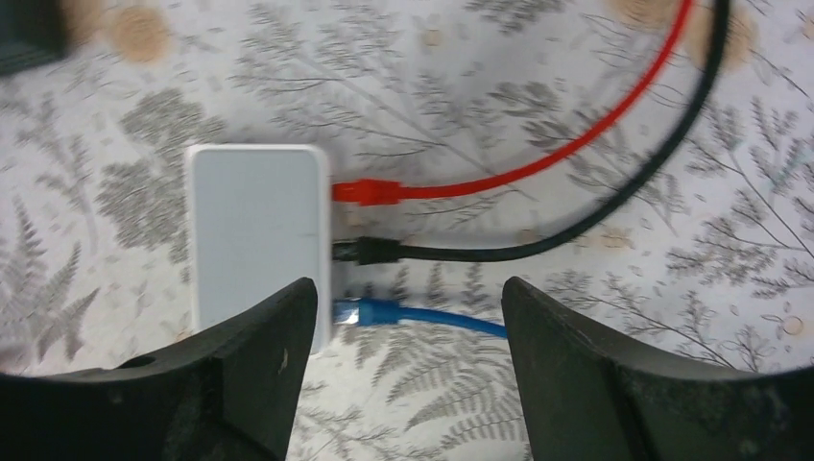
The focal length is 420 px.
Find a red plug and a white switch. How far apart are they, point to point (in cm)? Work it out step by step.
Red plug: pixel (370, 192), depth ≈ 20.1 cm
White switch: pixel (257, 240), depth ≈ 19.7 cm
Offset in the image plane ≈ 5.8 cm
Depth offset = 20.1 − 19.7 = 0.4 cm
Total distance = √(offset in the image plane² + depth offset²) = √(5.8² + 0.4²) = 5.8 cm
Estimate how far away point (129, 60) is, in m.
0.215
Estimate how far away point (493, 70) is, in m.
0.198
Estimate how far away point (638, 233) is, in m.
0.201
